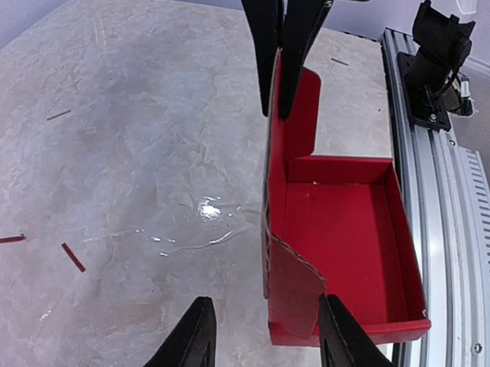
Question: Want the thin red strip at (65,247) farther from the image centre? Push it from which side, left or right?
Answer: right

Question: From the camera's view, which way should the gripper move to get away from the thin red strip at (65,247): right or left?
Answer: right

